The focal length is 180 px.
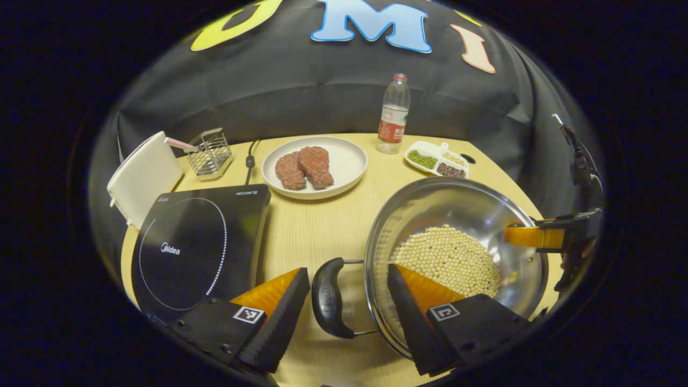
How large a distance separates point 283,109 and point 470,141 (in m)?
0.693

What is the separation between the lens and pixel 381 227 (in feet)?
0.500

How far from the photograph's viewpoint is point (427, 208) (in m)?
0.215

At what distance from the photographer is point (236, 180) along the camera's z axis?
324mm

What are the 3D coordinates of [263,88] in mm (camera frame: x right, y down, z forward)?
(-217, -329, 343)

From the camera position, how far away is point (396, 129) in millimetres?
347

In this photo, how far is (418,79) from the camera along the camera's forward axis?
0.344 m

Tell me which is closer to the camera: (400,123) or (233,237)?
(233,237)

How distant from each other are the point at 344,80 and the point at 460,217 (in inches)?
17.76

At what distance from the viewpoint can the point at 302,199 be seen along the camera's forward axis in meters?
0.284

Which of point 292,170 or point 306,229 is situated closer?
point 306,229

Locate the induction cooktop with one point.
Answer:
(199,247)

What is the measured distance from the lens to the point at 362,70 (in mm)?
339

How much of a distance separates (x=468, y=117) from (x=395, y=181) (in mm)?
469

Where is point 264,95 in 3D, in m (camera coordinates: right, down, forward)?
(-0.216, -0.311, 0.360)

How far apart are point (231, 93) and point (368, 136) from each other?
1.444ft

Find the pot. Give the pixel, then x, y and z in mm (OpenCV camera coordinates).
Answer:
(457, 215), at (172, 34, 218)

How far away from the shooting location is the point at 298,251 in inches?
8.41

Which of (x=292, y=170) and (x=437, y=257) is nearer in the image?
(x=437, y=257)
